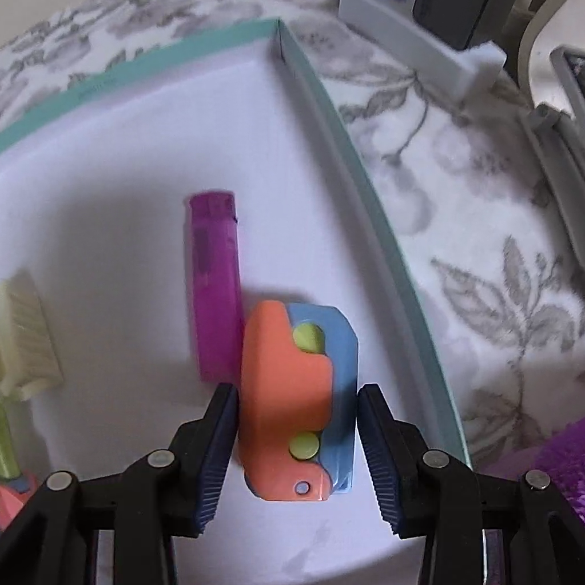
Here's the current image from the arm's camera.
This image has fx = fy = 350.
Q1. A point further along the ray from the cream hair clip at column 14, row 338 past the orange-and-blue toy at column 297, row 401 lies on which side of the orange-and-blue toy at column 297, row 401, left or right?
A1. right

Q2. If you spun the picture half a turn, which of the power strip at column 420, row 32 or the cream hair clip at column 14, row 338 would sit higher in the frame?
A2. the cream hair clip

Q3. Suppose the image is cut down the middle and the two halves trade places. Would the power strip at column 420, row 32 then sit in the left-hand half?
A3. yes

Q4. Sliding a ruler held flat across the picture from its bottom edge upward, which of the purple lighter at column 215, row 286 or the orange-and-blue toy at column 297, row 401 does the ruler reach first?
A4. the orange-and-blue toy

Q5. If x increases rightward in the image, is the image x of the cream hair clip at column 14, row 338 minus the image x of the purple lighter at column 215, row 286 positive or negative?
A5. negative

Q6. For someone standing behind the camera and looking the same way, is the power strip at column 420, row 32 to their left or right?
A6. right

